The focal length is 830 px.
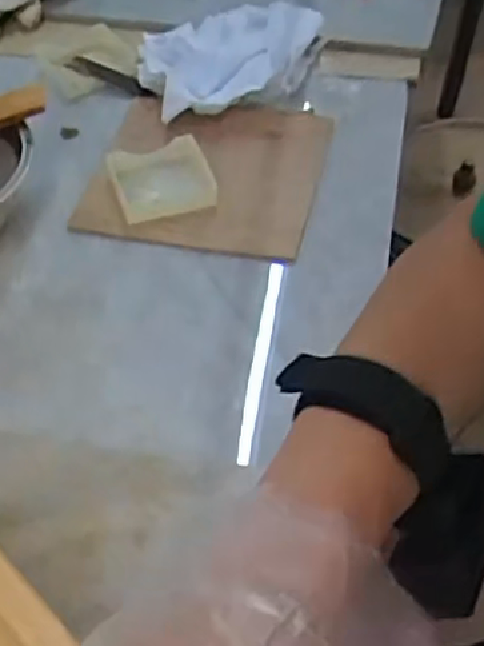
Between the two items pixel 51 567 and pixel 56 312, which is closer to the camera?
pixel 51 567

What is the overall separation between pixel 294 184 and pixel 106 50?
0.916ft

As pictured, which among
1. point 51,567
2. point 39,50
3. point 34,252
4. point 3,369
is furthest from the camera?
point 39,50

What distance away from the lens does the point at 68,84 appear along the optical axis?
0.791 meters

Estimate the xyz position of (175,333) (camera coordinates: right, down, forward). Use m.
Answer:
(-0.047, 0.008, 0.589)

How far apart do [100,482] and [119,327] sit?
0.134 meters

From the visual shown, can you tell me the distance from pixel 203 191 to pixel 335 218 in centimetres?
10.6

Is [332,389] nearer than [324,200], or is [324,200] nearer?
[332,389]

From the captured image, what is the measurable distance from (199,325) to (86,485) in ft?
0.516

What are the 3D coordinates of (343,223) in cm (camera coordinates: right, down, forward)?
(7.6, -7.4, 65.4)

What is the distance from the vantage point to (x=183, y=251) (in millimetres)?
643

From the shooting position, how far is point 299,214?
0.669 metres

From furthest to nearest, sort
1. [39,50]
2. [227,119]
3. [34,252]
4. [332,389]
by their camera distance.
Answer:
[39,50] → [227,119] → [34,252] → [332,389]

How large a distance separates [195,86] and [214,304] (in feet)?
0.784

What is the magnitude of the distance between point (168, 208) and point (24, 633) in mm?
410

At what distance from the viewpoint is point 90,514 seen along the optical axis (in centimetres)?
47.3

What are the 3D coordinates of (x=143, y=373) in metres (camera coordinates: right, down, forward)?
(-0.067, 0.034, 0.562)

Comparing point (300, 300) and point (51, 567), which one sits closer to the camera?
point (51, 567)

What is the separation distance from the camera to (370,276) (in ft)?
2.009

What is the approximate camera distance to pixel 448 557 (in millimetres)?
314

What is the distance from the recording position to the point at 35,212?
0.673 meters

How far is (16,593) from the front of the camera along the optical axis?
33.2cm

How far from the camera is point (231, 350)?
58.2 centimetres
